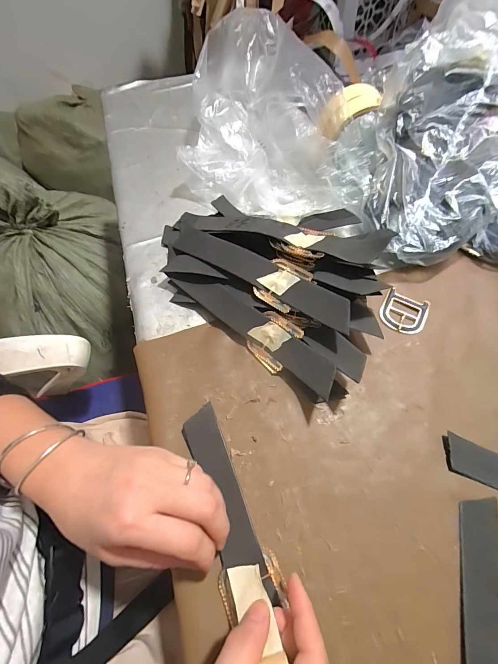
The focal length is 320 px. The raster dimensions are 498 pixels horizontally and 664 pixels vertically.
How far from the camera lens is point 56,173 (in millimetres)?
1100

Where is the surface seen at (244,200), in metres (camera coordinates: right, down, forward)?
(-0.004, -0.172, 0.422)

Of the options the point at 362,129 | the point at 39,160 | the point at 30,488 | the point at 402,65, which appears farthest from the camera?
the point at 39,160

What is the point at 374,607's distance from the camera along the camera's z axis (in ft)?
0.759

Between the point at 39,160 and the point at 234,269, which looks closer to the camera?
the point at 234,269

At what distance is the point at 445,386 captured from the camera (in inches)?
12.21

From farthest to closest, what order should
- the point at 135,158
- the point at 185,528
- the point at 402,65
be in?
the point at 135,158, the point at 402,65, the point at 185,528

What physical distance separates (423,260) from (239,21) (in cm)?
40.8

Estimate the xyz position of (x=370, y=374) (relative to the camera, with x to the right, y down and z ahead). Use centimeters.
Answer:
(12.6, 4.4, 31.8)

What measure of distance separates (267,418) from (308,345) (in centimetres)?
8.0

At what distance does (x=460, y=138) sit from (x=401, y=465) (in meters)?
0.372

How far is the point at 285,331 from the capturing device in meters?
0.313

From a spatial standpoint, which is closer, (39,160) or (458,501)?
(458,501)

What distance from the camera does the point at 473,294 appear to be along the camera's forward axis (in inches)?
14.06

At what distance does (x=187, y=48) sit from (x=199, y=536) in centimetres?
120.7

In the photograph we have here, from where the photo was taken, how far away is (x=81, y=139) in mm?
1019

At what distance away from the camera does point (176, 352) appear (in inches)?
13.26

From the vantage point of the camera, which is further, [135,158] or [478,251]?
[135,158]

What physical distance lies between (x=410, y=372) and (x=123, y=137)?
54.1 cm

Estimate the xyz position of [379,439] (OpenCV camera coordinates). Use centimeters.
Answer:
(12.5, 10.4, 29.3)

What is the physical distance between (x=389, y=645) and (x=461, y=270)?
37.2 cm

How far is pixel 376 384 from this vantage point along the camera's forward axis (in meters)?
0.314

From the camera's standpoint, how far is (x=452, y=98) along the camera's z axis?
37.0 cm
